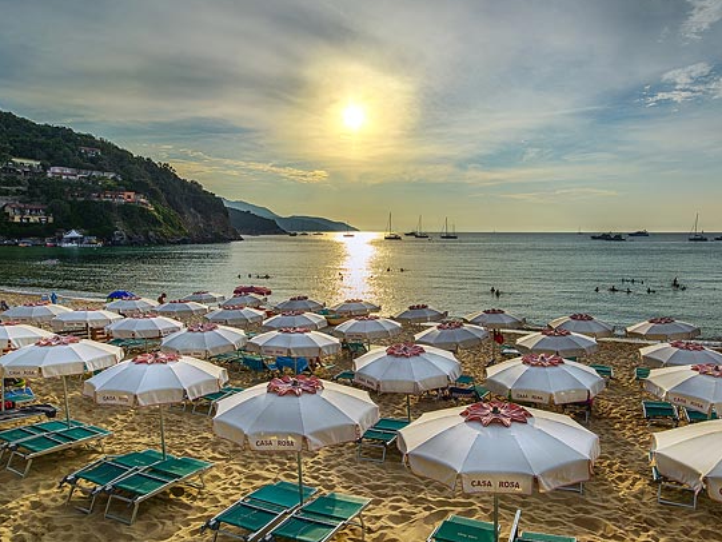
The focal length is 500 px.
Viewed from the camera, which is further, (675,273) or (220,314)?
(675,273)

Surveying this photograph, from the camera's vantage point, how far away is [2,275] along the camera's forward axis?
187 ft

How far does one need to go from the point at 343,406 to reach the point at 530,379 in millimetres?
3725

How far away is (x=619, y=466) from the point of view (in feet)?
28.1

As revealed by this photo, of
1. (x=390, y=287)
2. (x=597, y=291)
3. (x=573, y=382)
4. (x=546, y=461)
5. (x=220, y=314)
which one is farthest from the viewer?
(x=390, y=287)

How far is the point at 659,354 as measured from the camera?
1105cm

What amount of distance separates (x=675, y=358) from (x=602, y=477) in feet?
13.7

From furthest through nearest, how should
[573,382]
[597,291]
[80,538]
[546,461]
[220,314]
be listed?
1. [597,291]
2. [220,314]
3. [573,382]
4. [80,538]
5. [546,461]

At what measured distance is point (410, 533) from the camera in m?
6.64

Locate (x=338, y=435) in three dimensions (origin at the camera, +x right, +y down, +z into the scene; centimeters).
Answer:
(-23, 196, 585)

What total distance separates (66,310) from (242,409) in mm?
12237

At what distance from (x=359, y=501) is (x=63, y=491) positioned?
4.74 meters

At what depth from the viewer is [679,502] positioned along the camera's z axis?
283 inches

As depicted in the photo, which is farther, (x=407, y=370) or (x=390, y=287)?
(x=390, y=287)

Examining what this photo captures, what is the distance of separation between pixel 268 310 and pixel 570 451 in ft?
61.8

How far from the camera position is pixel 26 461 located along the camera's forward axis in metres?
9.12

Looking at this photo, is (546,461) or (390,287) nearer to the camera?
(546,461)

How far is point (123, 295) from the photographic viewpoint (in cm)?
2811

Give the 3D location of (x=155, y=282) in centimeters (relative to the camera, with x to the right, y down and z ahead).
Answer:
(-2223, 145, 5716)

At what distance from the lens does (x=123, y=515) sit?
7287 mm

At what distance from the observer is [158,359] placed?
8.14m

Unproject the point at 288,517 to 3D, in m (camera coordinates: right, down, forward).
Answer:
(-0.89, 3.18, 6.41)

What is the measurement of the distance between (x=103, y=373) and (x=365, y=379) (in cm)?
406
